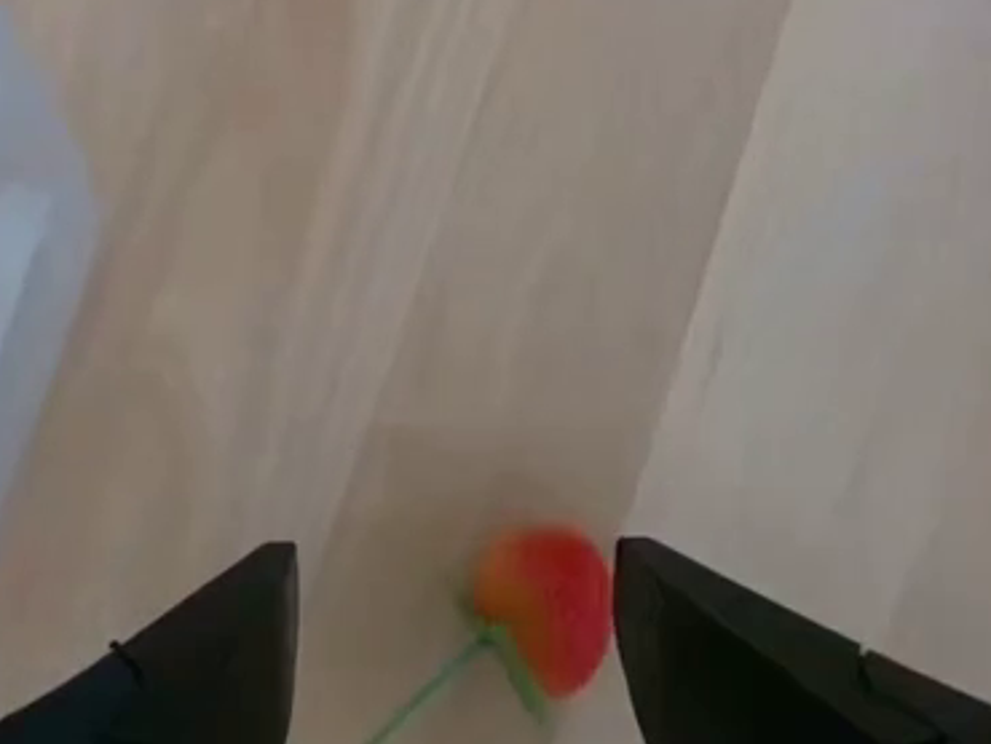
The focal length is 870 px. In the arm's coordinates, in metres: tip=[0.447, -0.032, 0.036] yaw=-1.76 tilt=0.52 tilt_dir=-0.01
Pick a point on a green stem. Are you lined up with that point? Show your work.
Green stem: pixel (419, 699)
Going straight down, the gripper lands at: (456, 569)
Gap right in the image ≈ -0.006 m
Gap up in the image ≈ -0.022 m
Image right, in the arm's axes = (cos(yaw), sin(yaw)) = (cos(-1.76), sin(-1.76)) = (-0.188, -0.982)
Image up, in the arm's axes = (-sin(yaw), cos(yaw)) = (0.982, -0.188)
Move = gap right × image right + gap up × image up = -0.006 × (-0.188, -0.982) + (-0.022) × (0.982, -0.188) = (-0.020, 0.010) m
Target = tip + move = (0.447, -0.032) + (-0.020, 0.010) = (0.427, -0.022) m
Distance to move = √((-0.020)² + 0.010²) = 0.022 m
Lined up (within 0.02 m)? 0.022 ≥ 0.02, so no
